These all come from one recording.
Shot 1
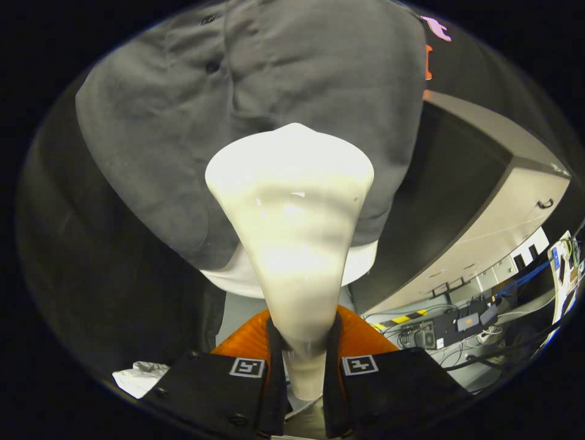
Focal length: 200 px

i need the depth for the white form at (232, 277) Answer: Roughly 0.444 meters from the viewpoint.
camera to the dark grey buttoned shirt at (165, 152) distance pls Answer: Roughly 0.196 meters.
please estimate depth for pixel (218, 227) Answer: The camera is 0.301 meters from pixel (218, 227).
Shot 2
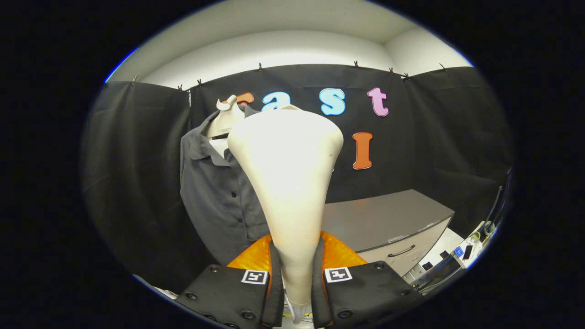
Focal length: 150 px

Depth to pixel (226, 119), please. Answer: I'd estimate 0.422 meters.
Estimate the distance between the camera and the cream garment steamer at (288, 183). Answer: The camera is 0.107 meters from the cream garment steamer at (288, 183).
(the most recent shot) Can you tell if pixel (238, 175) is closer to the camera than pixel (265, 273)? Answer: No.
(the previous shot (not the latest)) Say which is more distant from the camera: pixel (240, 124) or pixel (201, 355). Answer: It's pixel (240, 124).
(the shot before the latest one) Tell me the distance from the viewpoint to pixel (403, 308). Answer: About 0.881 meters.
